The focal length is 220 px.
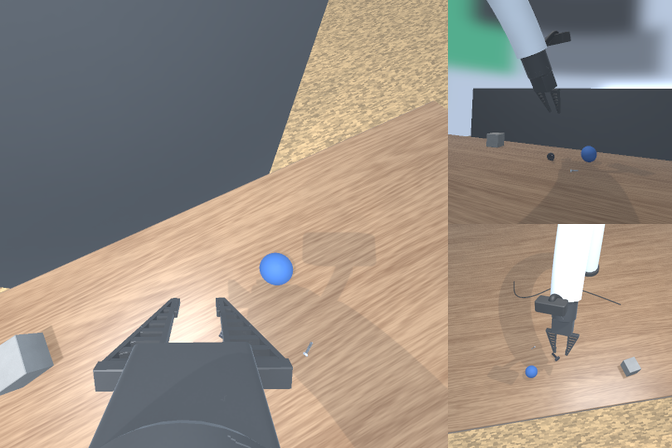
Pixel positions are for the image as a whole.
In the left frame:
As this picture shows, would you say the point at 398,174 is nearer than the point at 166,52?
Yes

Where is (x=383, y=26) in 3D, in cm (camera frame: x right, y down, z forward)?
(126.5, -158.7, 186.9)

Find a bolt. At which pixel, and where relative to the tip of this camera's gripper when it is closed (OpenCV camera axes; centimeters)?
(307, 350), offset (11.4, 8.6, 9.3)

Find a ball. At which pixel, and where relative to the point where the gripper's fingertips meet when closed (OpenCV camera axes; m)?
(276,268), offset (0.080, -0.006, 0.093)

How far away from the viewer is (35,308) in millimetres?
267

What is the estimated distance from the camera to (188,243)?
30.8 centimetres

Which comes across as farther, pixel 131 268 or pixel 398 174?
pixel 398 174

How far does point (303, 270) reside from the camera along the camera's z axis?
29.7 cm

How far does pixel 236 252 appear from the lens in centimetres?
30.4

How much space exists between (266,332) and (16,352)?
0.277 metres

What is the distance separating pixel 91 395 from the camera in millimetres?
233

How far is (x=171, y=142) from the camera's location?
24.70 inches

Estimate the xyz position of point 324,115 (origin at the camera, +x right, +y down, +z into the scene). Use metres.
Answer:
(0.639, -0.709, 1.479)

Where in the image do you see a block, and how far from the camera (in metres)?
[16, 363], 0.207 metres

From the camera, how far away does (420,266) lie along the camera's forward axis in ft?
0.995

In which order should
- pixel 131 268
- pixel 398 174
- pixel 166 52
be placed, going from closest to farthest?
pixel 131 268
pixel 398 174
pixel 166 52

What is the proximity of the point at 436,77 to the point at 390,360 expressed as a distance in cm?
217.6

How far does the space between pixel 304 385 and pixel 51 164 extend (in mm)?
657

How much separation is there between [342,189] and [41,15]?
0.524m

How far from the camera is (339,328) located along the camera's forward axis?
271 millimetres
